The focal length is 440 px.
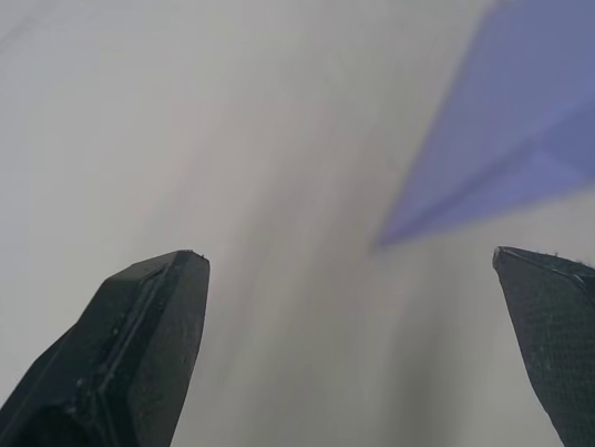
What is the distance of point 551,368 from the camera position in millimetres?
78

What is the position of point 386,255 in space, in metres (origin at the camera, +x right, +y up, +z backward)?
(0.036, -0.013, -0.177)

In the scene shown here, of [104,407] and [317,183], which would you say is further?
[317,183]

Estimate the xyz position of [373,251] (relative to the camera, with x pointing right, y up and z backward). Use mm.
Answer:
(32, -11, -179)

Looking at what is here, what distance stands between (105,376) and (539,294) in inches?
2.90

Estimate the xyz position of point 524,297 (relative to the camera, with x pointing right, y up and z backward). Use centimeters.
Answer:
(4.6, -1.5, -8.6)

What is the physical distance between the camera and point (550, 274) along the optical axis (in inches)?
2.92

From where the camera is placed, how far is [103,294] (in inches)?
2.80

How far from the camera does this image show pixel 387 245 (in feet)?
0.590

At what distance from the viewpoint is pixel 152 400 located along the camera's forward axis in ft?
0.219

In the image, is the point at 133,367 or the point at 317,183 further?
the point at 317,183

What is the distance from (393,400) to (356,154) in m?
0.110

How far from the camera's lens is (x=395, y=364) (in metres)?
0.150

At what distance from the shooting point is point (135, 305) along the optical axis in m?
0.067

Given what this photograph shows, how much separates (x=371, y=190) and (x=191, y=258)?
0.396ft

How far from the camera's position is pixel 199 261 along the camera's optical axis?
9.7cm

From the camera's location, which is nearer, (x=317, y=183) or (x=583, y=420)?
(x=583, y=420)

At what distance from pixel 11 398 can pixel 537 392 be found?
0.089 metres

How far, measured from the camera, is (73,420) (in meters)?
0.056

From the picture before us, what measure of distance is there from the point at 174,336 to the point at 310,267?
0.348 feet
